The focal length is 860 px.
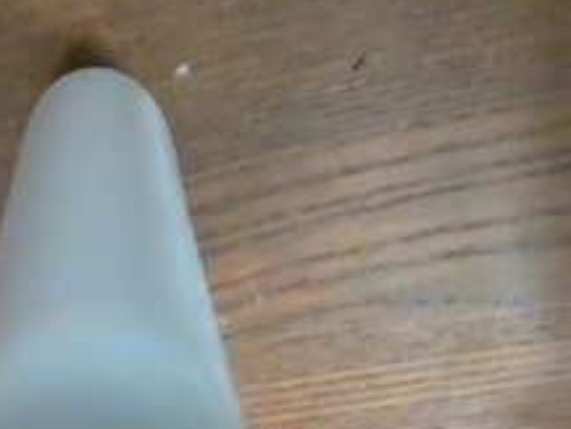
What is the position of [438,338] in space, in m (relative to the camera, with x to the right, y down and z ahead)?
(0.030, 0.025, 0.184)

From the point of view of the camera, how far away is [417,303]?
0.179 m

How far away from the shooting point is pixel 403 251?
0.174 meters

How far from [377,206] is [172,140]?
1.63 inches

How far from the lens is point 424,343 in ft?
0.603

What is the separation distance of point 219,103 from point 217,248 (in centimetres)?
2.9

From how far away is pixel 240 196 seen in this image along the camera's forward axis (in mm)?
163

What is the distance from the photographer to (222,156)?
0.159 m

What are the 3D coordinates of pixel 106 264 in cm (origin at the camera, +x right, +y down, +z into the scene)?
(-2.0, 0.6, 9.3)

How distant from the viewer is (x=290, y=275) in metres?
0.172

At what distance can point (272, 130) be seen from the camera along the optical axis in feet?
0.522

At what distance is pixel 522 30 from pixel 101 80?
75mm

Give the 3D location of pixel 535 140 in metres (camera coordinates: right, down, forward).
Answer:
(0.045, -0.014, 0.170)

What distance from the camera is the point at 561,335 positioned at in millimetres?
189

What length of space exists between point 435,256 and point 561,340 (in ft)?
0.113

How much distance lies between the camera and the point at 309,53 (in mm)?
155
